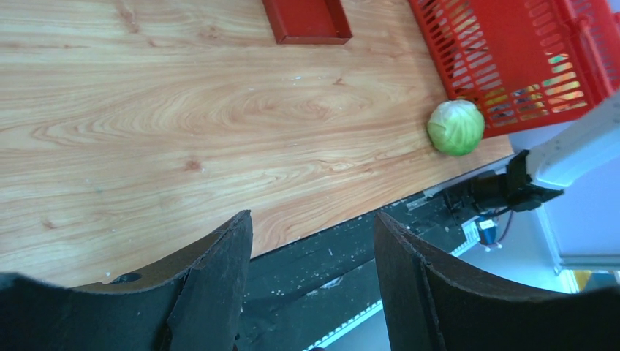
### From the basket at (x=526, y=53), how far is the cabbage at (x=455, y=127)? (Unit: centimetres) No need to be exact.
16 cm

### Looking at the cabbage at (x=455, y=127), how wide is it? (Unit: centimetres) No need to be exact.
9 cm

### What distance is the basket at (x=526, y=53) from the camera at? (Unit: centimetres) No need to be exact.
51 cm

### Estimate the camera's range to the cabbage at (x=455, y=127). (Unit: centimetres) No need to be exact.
53 cm

